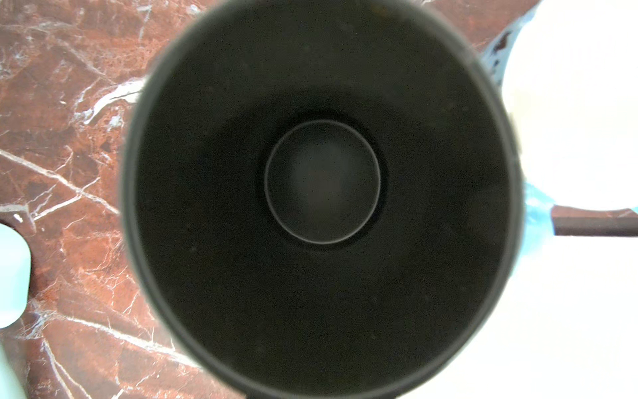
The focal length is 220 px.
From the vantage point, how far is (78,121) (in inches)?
7.49

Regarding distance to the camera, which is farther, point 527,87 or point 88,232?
point 88,232

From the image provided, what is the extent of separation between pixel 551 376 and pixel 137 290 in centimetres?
37.7

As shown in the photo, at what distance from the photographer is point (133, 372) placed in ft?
0.690

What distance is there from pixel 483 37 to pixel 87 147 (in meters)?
0.338

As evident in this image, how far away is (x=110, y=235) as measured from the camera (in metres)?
0.199

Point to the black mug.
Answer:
(321,303)

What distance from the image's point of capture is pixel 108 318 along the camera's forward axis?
0.206 meters

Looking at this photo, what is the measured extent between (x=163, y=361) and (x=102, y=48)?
0.262 m

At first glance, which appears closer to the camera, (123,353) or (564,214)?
(564,214)

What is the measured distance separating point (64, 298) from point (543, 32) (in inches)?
14.41

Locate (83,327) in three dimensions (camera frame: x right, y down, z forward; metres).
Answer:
(-0.218, 0.112, 0.207)

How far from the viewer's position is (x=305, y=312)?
77 millimetres

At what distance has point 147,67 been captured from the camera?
0.185m

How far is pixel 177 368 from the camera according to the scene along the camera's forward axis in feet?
0.685

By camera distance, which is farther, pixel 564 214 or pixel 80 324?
pixel 80 324

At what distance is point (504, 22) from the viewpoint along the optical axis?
17.5 centimetres

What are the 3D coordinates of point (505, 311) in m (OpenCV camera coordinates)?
(0.162, 0.091, 0.193)
